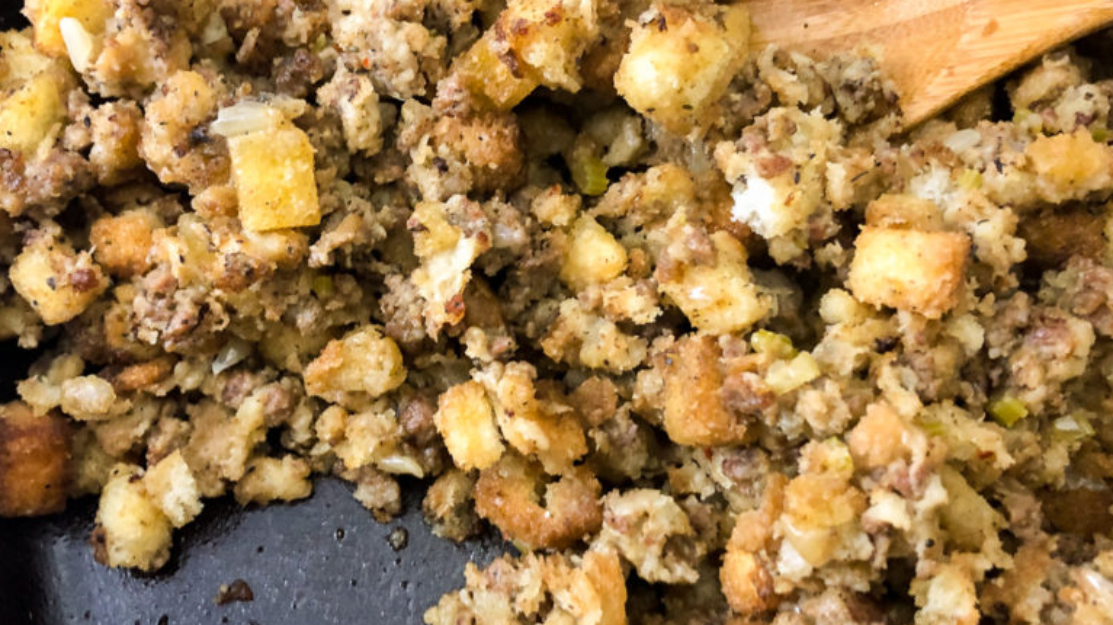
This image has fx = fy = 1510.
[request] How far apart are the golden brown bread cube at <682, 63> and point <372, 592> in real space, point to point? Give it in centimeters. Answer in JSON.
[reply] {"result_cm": 11.5}
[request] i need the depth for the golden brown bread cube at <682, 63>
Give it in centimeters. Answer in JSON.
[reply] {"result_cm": 26.8}
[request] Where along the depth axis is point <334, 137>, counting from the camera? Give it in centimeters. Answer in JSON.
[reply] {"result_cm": 28.6}
